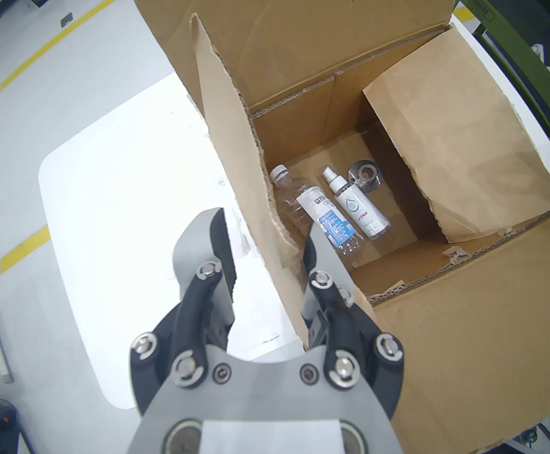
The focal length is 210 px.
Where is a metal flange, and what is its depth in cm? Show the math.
Location: (364, 173)
Edge pixels: (352, 164), (379, 185)
Apparent span = sqrt((379 - 352)^2 + (185 - 164)^2) = 34 px
Actual span: about 5.8 cm
Distance = focal length * actual span / apparent span = 210 * 5.8 / 34 = 35.8 cm
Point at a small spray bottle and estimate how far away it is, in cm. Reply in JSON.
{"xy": [355, 203], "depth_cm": 31.1}
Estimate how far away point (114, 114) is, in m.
0.43
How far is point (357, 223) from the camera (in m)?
0.32
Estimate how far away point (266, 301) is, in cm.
35.8
